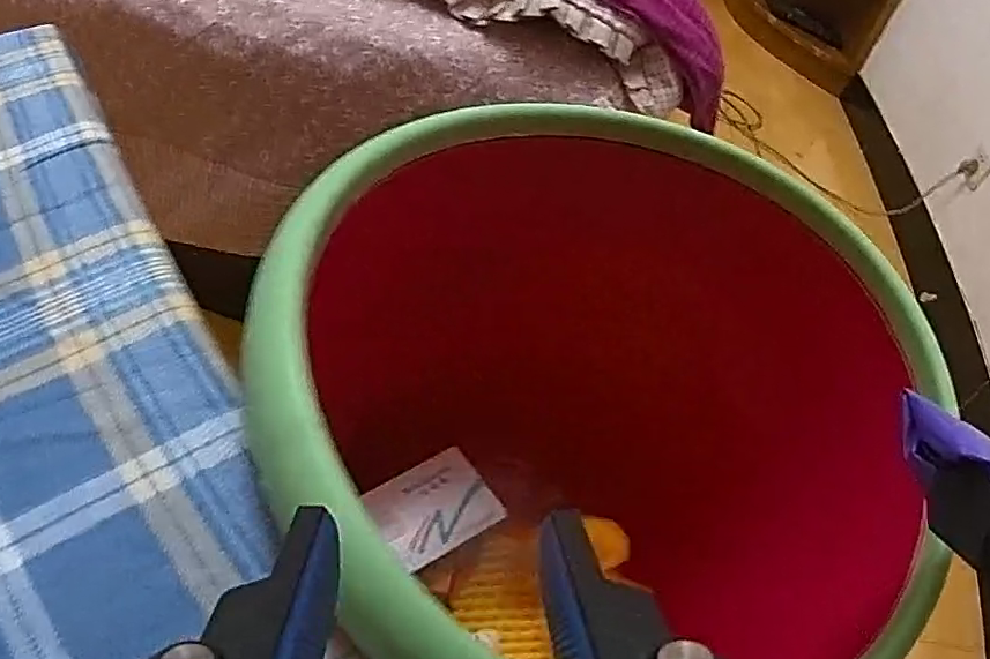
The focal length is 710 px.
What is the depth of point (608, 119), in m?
0.272
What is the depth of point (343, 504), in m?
0.146
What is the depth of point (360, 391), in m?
0.316
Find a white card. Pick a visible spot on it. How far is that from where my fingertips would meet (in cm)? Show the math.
Where the fingertips would meet: at (447, 530), depth ~ 13.1 cm
White card: at (440, 501), depth ~ 36.1 cm
Forward = object depth - fingertip depth = 36.1 - 13.1 = 23.0 cm
Right of the fingertips ~ -0.4 cm
Down from the fingertips ~ 4.6 cm
Distance = sqrt(forward**2 + right**2 + down**2) = sqrt(23.0**2 + (-0.4)**2 + 4.6**2) = 23.5 cm
